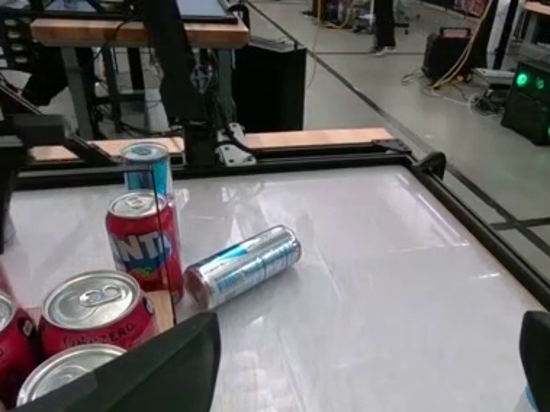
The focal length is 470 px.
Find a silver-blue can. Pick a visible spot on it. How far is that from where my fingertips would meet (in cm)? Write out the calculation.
Where the fingertips would meet: pixel (373, 340), depth ≈ 10.9 cm
Silver-blue can: pixel (250, 261), depth ≈ 52.1 cm
Ahead = object depth - fingertip depth = 52.1 - 10.9 = 41.2 cm
Right of the fingertips ≈ -9.5 cm
Down from the fingertips ≈ -1.6 cm
Straight-line distance = sqrt(ahead^2 + right^2 + down^2) = sqrt(41.2^2 + (-9.5)^2 + (-1.6)^2) = 42.3 cm
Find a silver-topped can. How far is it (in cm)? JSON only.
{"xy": [73, 363], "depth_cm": 23.8}
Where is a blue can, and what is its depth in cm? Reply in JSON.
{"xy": [147, 154], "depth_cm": 52.2}
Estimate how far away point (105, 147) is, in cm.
83.4
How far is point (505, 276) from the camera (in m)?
0.618
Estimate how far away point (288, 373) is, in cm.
45.8
